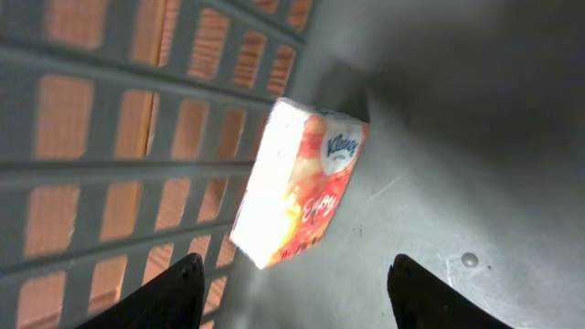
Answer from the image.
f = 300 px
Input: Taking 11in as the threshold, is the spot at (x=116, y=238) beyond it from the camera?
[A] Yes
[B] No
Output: [B] No
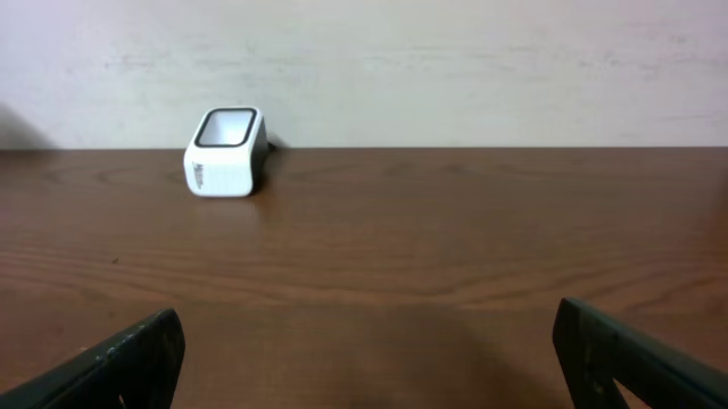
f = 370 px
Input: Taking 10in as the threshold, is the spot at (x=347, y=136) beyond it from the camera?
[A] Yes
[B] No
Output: [A] Yes
